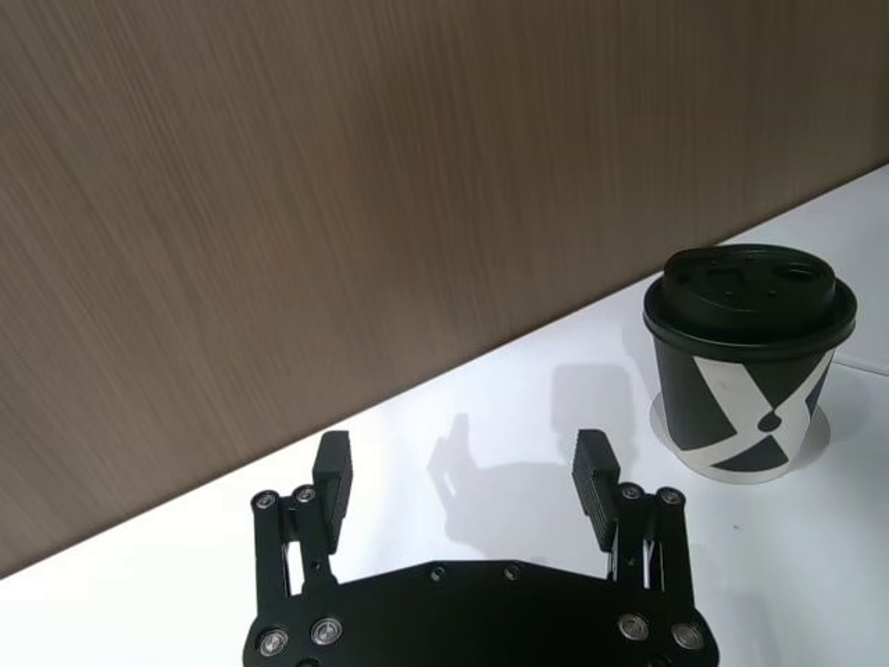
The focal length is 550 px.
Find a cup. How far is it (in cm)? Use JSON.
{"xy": [749, 361], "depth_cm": 22.6}
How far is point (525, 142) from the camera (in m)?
0.390
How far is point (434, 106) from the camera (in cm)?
34.9
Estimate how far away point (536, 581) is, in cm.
11.8
